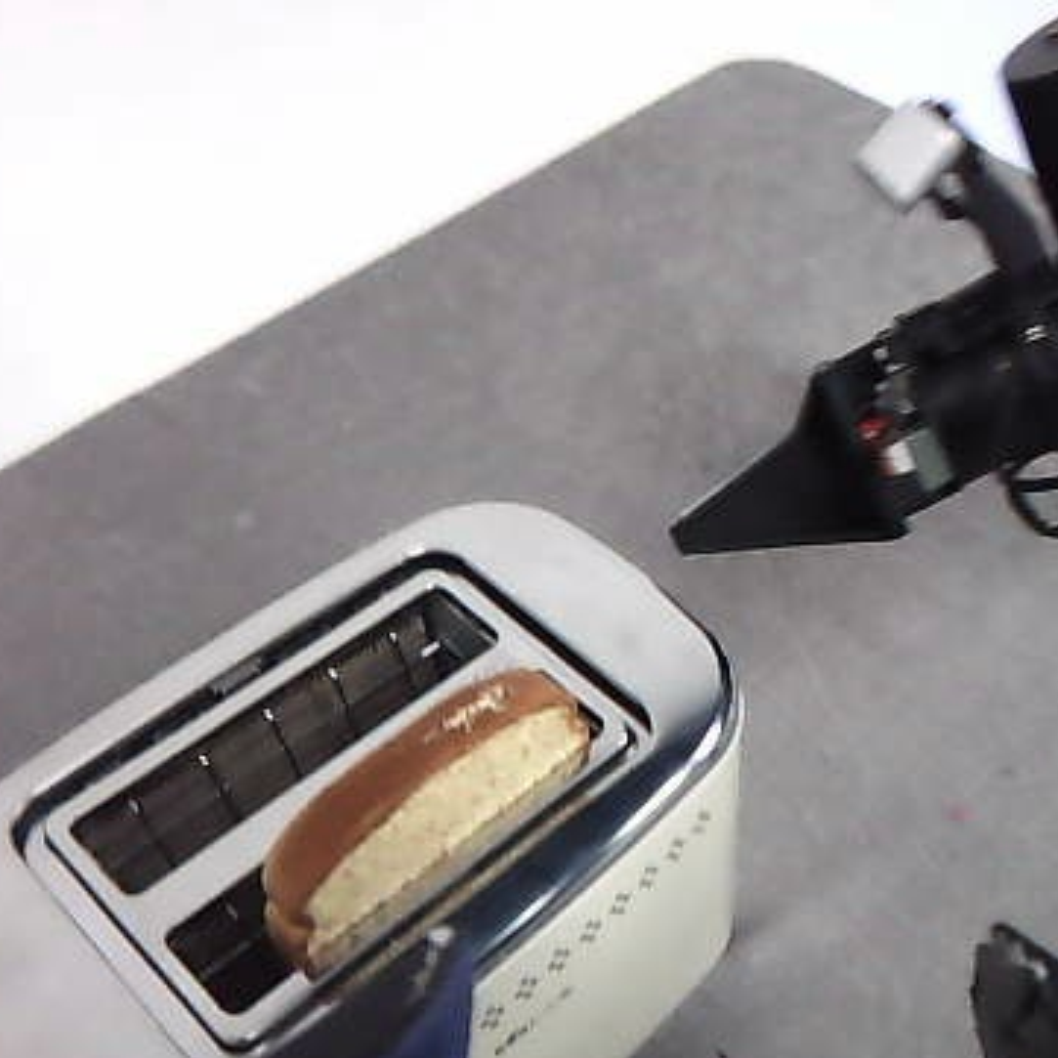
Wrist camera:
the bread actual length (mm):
104
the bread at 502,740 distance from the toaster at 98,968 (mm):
131
